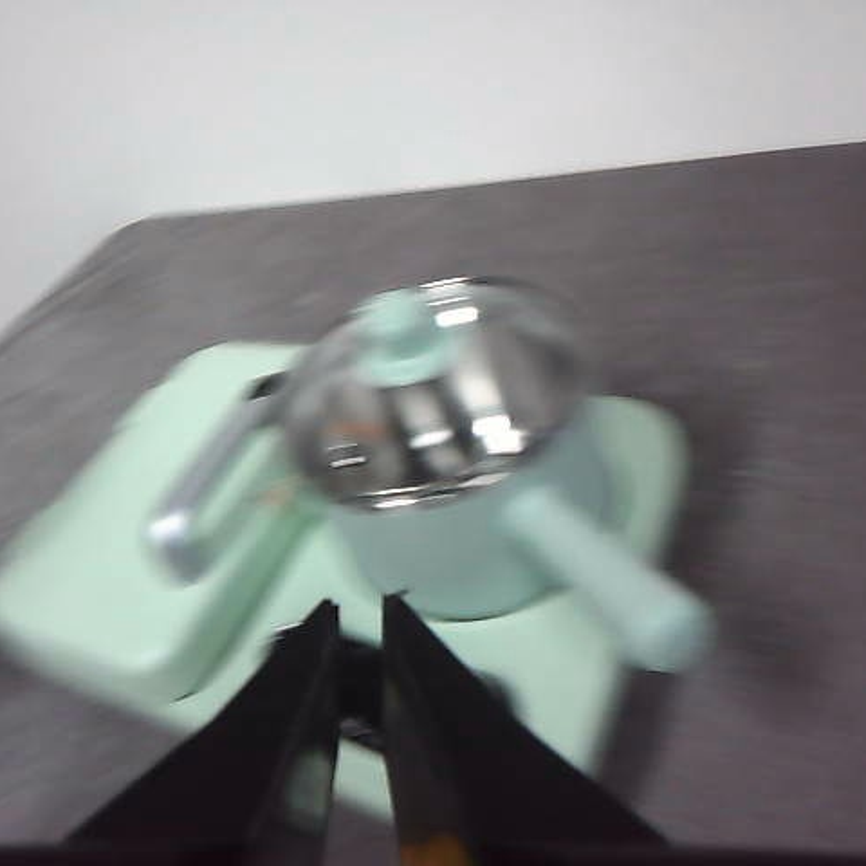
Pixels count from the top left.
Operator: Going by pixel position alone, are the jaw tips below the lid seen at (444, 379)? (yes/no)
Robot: Yes.
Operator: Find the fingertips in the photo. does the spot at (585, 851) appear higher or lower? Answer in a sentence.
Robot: In the photo, the spot at (585, 851) appears lower than the fingertips.
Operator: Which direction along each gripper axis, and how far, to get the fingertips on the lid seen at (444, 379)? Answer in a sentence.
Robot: In the end effector's own frame, reaching the lid seen at (444, 379) takes a move of 3.9 centimetres to the right, 3.9 centimetres down and 24.7 centimetres forward.
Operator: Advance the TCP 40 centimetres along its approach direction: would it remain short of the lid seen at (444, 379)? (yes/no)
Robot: no
